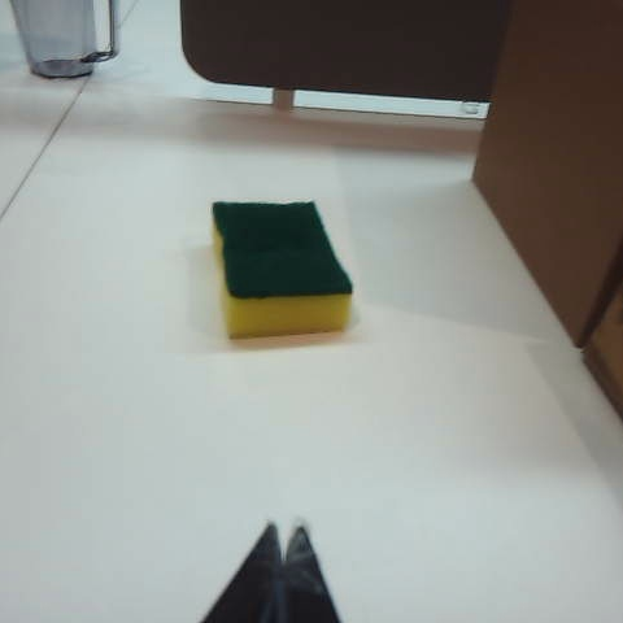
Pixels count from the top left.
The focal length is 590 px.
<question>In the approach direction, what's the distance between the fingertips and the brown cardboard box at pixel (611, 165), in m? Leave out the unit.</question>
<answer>0.254</answer>
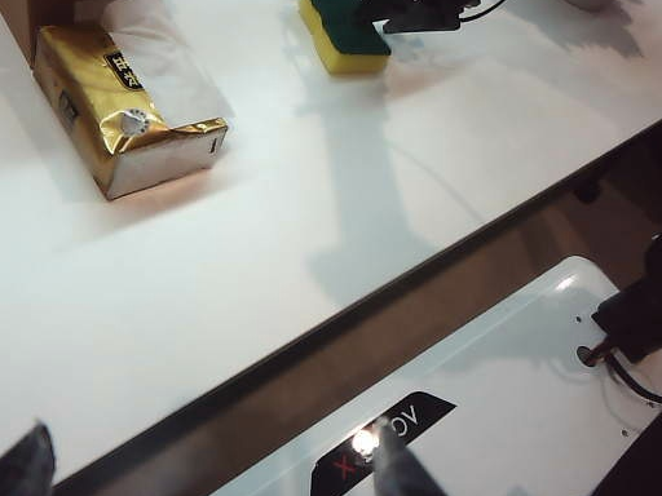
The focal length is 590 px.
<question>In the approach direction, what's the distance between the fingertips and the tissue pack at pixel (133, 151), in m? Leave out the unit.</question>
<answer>0.331</answer>
